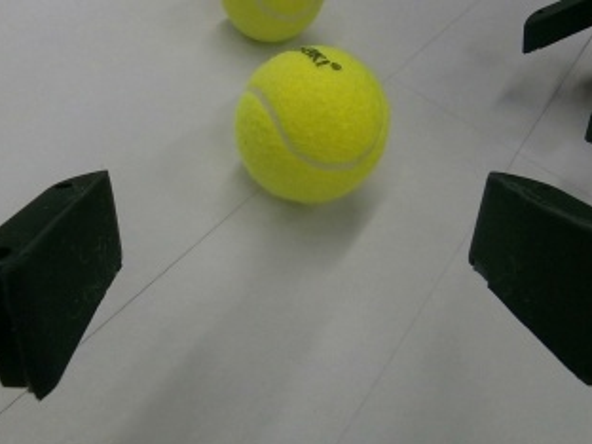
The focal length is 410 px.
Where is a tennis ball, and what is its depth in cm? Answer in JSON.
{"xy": [312, 109], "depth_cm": 14.9}
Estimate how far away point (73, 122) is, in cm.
20.6
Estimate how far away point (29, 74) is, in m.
0.220
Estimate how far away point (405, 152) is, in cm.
23.2
